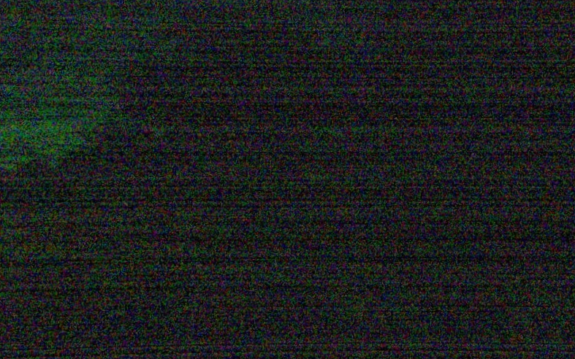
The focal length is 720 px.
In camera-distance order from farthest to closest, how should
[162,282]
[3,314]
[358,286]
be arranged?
[162,282]
[3,314]
[358,286]

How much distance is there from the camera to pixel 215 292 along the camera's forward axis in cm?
840

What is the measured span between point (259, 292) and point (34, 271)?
13.7ft

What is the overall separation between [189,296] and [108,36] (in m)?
20.8

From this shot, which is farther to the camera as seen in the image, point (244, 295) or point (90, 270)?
point (90, 270)

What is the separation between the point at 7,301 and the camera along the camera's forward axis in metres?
8.67

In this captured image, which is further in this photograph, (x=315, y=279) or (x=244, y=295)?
(x=244, y=295)

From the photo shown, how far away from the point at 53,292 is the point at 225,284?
7.62 feet

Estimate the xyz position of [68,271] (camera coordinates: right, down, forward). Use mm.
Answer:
(-3030, 1250, 10939)

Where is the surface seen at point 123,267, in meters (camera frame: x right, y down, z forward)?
(-2.22, 1.18, 10.64)

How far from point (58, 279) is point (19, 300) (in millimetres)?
1356

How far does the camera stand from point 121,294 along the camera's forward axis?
355 inches

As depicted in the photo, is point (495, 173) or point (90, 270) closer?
point (90, 270)

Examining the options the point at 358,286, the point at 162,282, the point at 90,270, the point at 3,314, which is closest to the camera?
the point at 358,286

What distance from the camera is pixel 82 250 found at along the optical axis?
31.0 feet

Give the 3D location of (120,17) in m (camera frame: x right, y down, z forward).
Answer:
(-4.88, -4.70, 22.63)

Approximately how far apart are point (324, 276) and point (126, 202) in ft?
44.0

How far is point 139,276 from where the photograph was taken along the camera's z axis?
10.6 metres

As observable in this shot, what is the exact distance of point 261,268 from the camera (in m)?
7.46

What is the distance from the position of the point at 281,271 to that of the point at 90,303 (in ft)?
7.86

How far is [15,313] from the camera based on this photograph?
8.04 metres

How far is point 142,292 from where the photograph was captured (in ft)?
29.8

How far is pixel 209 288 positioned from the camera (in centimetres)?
904
